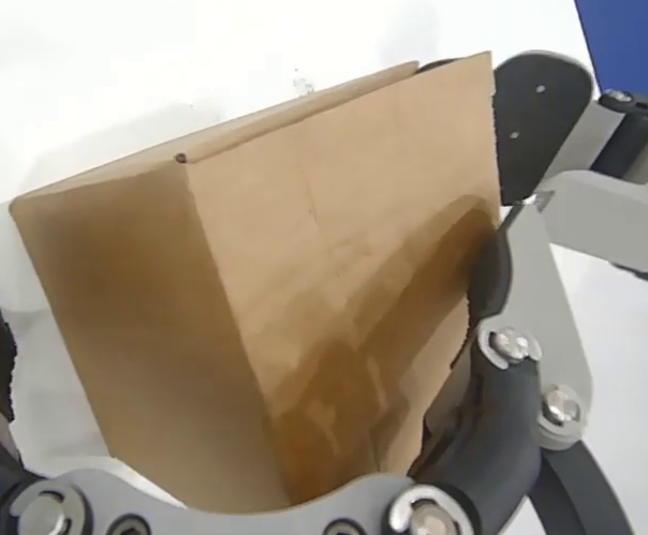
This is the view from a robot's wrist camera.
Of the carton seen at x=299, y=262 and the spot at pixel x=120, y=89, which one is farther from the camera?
the spot at pixel x=120, y=89

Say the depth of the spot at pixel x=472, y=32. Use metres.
0.335 metres

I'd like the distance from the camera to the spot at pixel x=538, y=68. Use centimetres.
18.6 centimetres

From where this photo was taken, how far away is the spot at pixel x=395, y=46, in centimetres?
26.6 centimetres

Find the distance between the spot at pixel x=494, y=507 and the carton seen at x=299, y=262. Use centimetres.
4.6 centimetres

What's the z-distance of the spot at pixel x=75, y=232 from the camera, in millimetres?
100 millimetres

